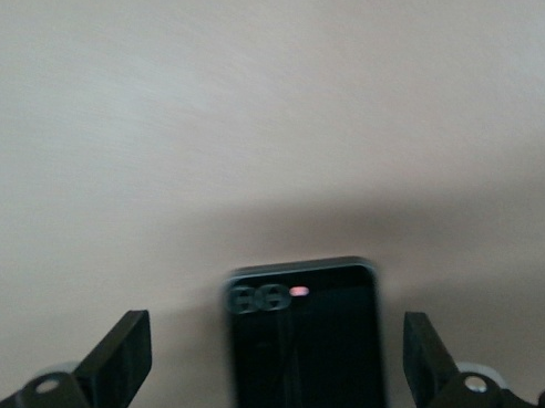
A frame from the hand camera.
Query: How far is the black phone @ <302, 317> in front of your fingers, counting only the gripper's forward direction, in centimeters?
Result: 3.6 cm.
